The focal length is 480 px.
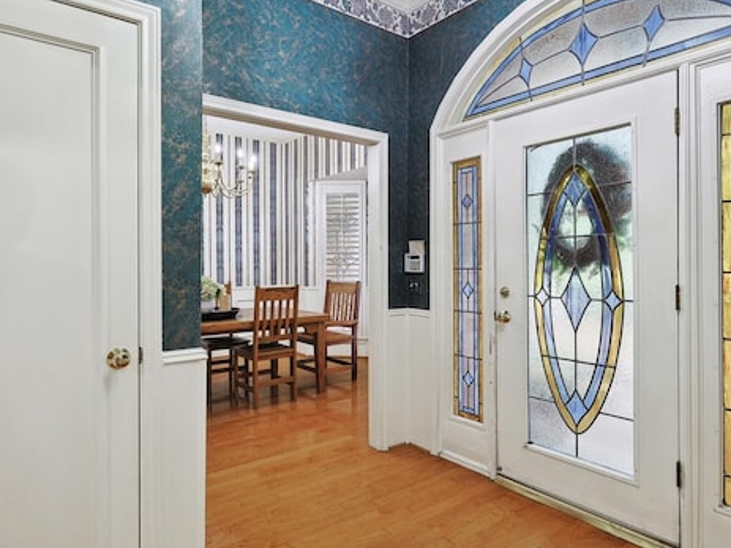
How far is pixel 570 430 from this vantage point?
2.55 m

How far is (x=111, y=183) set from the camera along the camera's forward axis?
162 cm

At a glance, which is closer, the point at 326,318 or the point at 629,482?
the point at 629,482

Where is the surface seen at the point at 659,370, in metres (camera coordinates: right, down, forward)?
(1.31, 0.43, 2.21)

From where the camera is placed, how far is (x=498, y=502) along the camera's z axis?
8.59ft

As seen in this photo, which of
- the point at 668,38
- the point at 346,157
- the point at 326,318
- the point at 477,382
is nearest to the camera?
the point at 668,38

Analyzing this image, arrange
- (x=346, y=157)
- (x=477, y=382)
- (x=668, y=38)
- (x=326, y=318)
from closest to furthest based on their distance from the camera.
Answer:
(x=668, y=38) < (x=477, y=382) < (x=326, y=318) < (x=346, y=157)

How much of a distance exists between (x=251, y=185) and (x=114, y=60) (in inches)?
201

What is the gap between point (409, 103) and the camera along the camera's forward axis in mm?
3440

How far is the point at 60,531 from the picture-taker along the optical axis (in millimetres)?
1573

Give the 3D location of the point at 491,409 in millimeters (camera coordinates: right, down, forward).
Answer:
(747, 804, 2907)

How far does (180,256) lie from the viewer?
1.80m

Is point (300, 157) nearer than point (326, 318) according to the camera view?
No

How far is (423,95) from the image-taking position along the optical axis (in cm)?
333

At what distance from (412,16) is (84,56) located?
2.48 metres

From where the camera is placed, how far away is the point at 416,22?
3.39 meters

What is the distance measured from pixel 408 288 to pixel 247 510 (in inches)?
67.9

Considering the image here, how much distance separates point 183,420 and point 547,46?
2.58 m

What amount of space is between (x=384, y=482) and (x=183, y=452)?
4.68 feet

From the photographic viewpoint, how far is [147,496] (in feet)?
5.60

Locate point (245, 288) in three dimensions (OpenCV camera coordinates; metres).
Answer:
(-1.65, 0.19, 6.60)

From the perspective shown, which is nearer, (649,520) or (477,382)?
(649,520)

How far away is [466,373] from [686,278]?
1.40 metres
